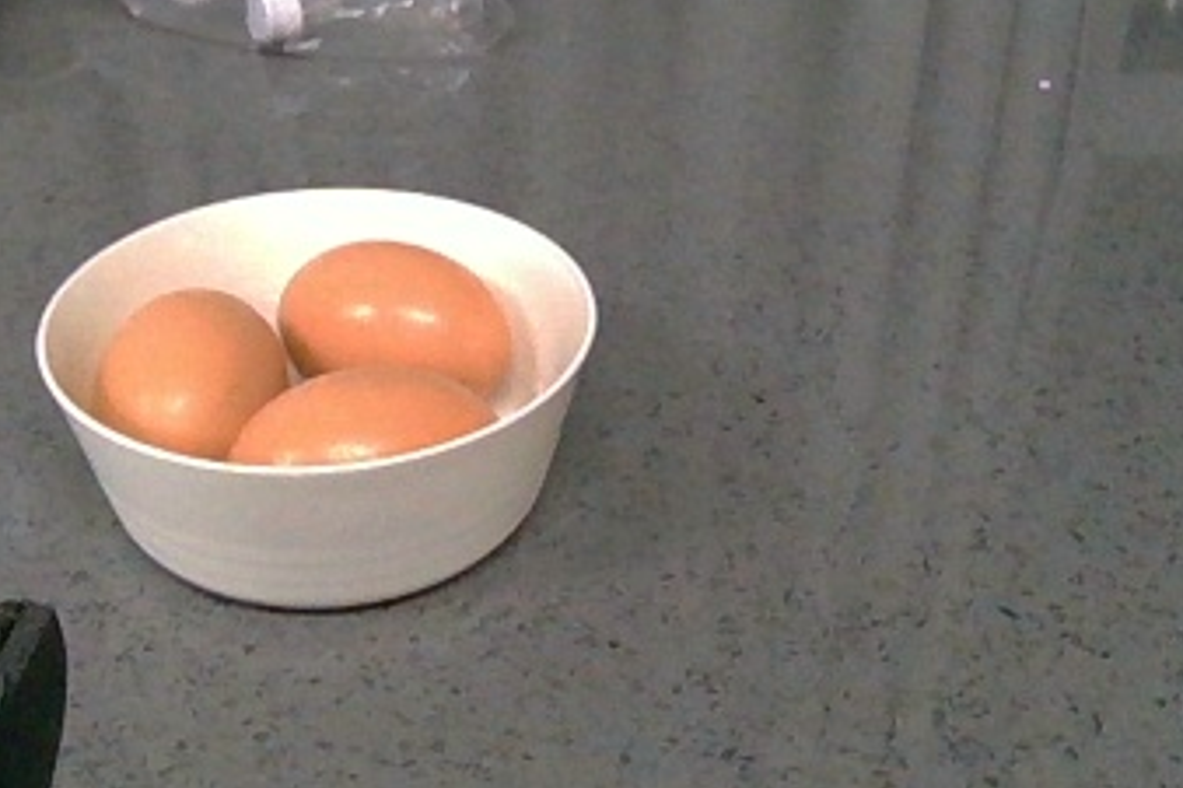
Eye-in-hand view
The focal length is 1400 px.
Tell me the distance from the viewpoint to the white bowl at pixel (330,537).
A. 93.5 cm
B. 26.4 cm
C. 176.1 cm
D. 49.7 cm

B

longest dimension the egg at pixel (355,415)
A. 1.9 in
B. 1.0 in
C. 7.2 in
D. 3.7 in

A

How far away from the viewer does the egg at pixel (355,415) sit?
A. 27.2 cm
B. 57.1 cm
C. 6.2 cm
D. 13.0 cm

A

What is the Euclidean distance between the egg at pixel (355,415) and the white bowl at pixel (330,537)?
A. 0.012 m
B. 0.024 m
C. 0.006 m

B

